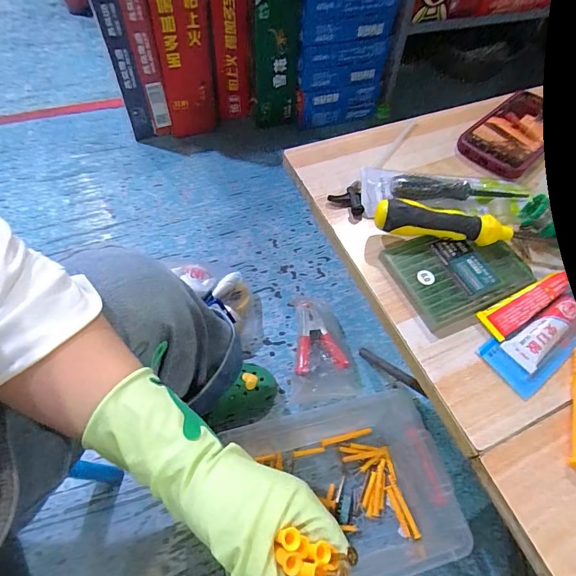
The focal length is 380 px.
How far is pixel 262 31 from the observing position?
3.128 ft

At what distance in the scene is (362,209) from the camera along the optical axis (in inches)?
14.72

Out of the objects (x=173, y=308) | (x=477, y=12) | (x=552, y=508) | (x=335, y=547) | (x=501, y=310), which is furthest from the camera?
(x=477, y=12)

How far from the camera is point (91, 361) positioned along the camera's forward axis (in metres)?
0.26

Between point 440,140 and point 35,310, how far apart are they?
442 millimetres

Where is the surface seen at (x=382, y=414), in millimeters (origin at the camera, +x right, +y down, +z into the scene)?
(179, 240, 720)

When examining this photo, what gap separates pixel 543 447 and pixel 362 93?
44.37 inches

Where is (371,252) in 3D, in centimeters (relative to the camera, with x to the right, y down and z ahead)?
(7.8, -3.3, 35.5)

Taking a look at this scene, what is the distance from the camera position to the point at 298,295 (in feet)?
2.90

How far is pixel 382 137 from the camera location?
44.1 cm

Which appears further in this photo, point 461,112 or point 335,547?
point 461,112

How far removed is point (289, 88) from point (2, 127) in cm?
85.7

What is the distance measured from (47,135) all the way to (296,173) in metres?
1.10

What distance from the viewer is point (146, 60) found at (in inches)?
37.67

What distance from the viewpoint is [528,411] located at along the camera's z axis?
0.29 m

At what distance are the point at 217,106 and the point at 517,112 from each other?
872mm

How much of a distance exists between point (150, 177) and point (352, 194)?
2.753 feet

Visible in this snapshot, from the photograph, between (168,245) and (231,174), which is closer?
(168,245)

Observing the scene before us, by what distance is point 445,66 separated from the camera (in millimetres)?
1250

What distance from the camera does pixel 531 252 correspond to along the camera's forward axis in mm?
367

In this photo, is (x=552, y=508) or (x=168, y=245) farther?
(x=168, y=245)

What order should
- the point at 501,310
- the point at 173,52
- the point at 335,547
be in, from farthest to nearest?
the point at 173,52, the point at 501,310, the point at 335,547

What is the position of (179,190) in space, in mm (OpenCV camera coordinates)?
(-298, -268, 1048)
